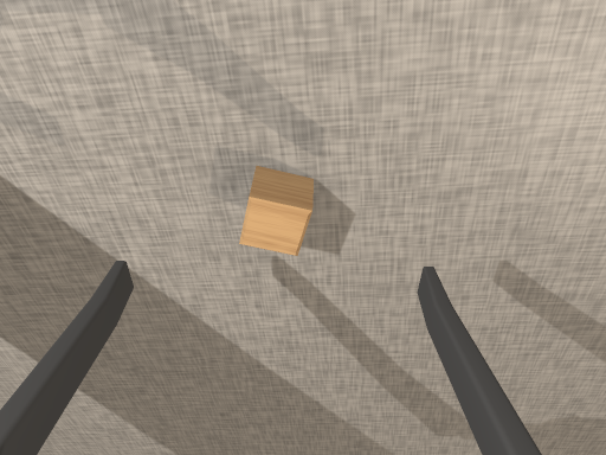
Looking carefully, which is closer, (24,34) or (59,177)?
(24,34)

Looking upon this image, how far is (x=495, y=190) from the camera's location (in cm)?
20.7

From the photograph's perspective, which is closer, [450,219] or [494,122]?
[494,122]

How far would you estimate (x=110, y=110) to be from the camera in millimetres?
189

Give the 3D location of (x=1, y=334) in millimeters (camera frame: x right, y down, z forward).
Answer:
(-198, 70, 294)

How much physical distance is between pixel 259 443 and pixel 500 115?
322mm

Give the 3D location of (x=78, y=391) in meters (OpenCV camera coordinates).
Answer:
(-0.168, 0.123, 0.336)

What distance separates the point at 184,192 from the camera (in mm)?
215

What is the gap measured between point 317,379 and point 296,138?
18.8cm

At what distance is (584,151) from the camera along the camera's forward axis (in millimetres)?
192

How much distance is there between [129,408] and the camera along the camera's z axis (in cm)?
34.9

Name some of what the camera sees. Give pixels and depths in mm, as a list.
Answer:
- block (277,211): 186 mm

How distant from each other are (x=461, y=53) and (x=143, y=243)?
6.91 inches

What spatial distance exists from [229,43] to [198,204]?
0.262ft

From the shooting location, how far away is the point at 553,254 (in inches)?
9.05

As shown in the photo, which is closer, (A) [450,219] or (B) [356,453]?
(A) [450,219]

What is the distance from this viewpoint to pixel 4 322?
11.26 inches

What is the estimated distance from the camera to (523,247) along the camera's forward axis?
0.228 meters
